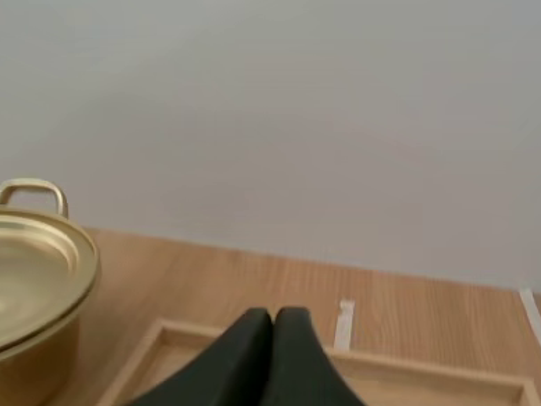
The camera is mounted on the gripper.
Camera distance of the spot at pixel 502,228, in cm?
46.1cm.
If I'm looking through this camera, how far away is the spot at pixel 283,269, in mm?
499mm.
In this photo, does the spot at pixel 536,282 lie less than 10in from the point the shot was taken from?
No.
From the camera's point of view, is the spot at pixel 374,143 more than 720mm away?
No.
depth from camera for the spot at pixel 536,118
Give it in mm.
414mm.
